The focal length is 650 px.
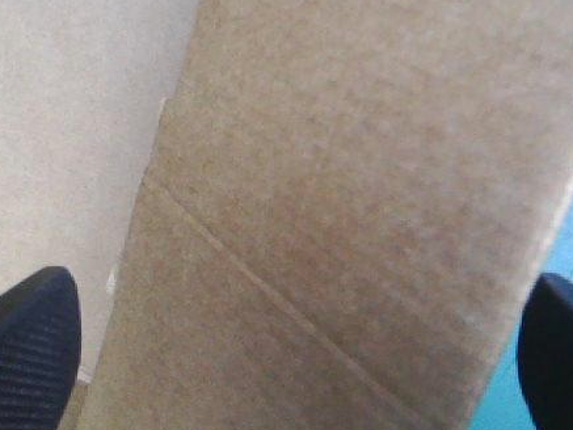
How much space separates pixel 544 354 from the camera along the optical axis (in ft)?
0.374

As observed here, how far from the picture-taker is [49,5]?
0.672 ft

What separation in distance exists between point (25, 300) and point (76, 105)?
0.396 ft

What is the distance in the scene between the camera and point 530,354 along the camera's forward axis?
0.394ft

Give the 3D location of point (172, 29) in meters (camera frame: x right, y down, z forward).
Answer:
(-0.037, -0.059, 0.203)

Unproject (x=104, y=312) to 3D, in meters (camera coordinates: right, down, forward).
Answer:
(-0.062, 0.033, 0.228)

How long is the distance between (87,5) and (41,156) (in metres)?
0.052

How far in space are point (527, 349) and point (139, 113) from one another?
0.140 meters

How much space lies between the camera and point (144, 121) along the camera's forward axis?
211 millimetres

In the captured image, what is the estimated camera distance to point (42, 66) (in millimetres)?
209

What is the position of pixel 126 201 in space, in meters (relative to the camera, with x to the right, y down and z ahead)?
(-0.053, -0.005, 0.217)

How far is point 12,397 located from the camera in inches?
3.94

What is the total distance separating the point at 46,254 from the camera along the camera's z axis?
0.224 m

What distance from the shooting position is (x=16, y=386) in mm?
101

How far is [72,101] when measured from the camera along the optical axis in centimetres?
21.1

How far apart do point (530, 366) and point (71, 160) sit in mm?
156

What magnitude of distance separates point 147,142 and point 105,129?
14 millimetres
